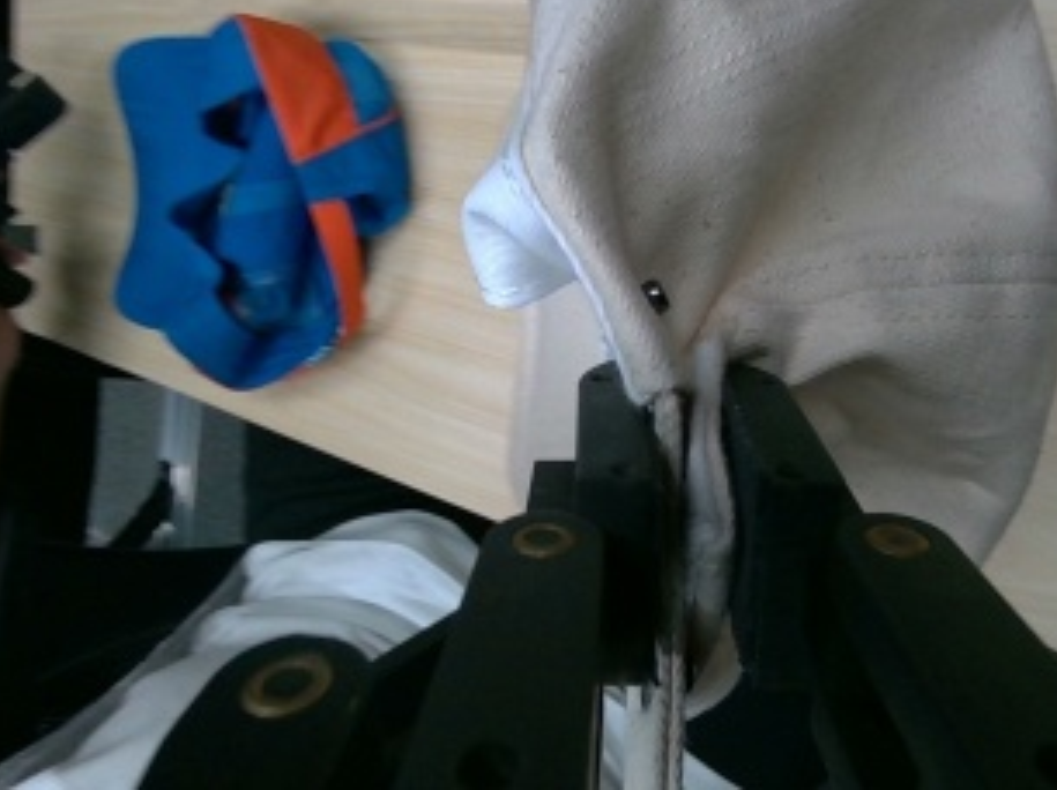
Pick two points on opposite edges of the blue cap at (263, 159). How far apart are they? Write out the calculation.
Actual size ~ 18.5 cm
Edge pixels: (263, 19), (263, 386)
Size in pixels = 386 - 19 = 367 px
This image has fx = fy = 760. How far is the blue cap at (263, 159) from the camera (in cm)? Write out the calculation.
Depth = focal length * actual size / size in pixels = 760 * 18.5 / 367 = 38.3 cm
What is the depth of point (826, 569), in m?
0.07
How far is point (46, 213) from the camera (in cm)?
52.3
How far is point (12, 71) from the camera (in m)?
0.43
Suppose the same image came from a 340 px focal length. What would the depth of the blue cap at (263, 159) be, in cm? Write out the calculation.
Depth = focal length * actual size / size in pixels = 340 * 18.5 / 367 = 17.1 cm
